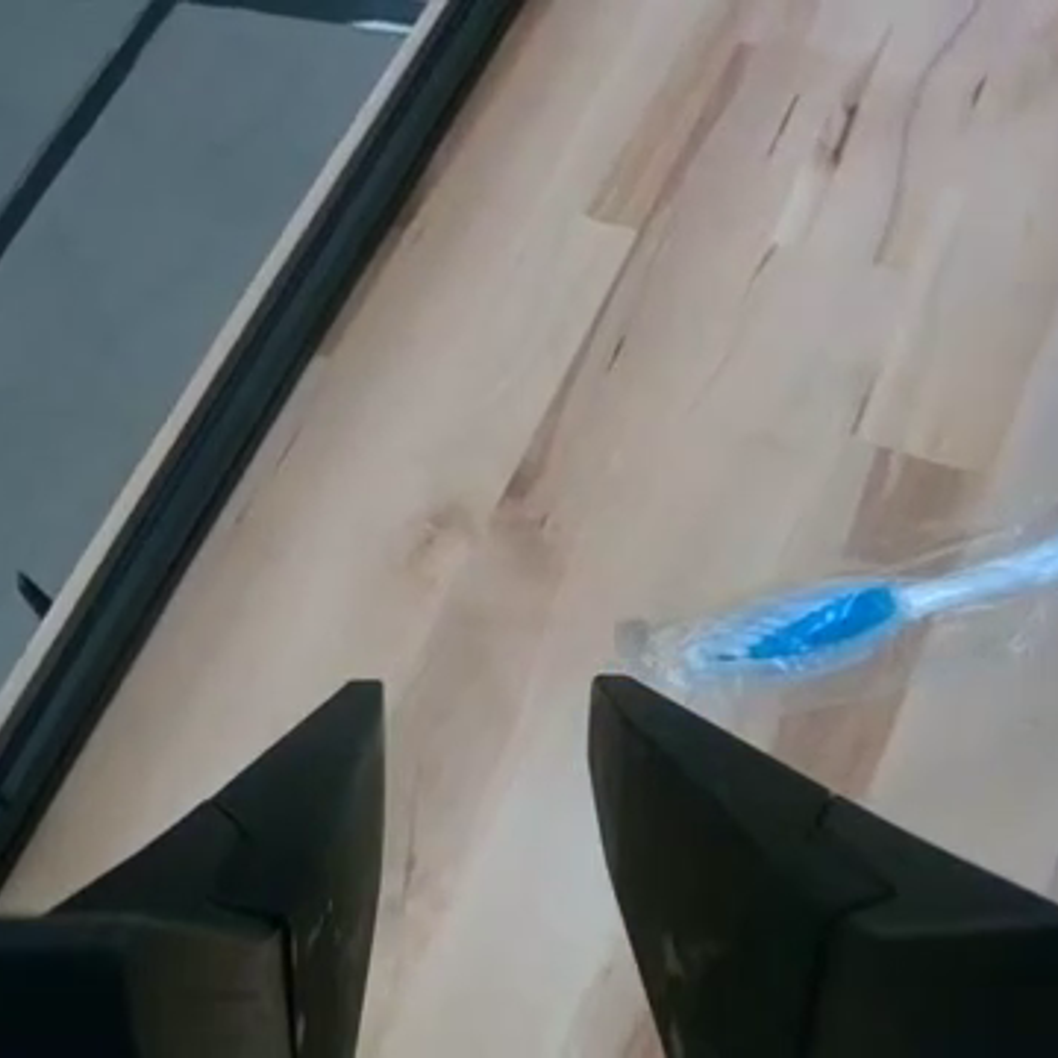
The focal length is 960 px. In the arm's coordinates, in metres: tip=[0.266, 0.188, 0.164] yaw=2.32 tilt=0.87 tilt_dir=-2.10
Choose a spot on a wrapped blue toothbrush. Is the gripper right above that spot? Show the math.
Wrapped blue toothbrush: pixel (991, 574)
Going straight down, the gripper lands at: (665, 885)
Offset right in the picture ≈ 0.068 m
Offset up in the picture ≈ 0.029 m
Picture right, in the arm's axes = (cos(yaw), sin(yaw)) = (cos(2.32), sin(2.32)) = (-0.681, 0.732)
Picture up, in the arm's axes = (-sin(yaw), cos(yaw)) = (-0.732, -0.681)
Move = offset right × picture right + offset up × picture up = 0.068 × (-0.681, 0.732) + 0.029 × (-0.732, -0.681) = (-0.068, 0.030) m
New position = tip + move = (0.266, 0.188) + (-0.068, 0.030) = (0.198, 0.218) m
Length of the move = √((-0.068)² + 0.030²) = 0.074 m
Lined up (within 0.02 m)? 0.074 ≥ 0.02, so no
